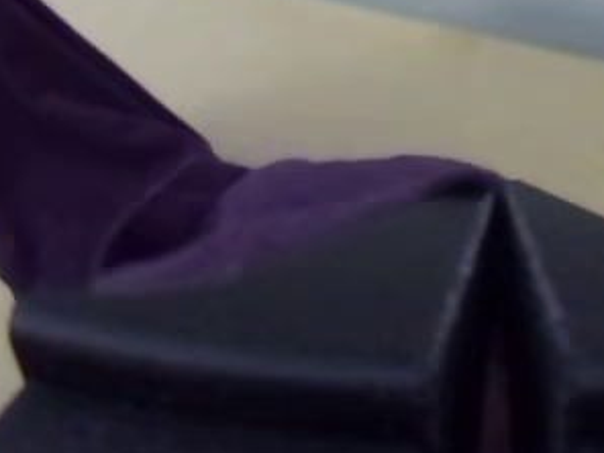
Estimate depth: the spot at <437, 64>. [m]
0.552 m

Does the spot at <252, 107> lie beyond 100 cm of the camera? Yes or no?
No

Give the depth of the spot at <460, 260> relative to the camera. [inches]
2.7 in

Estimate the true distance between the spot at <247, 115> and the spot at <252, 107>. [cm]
0.9 cm

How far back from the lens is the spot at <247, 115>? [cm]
56.8 cm

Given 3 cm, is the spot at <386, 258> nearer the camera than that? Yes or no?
No

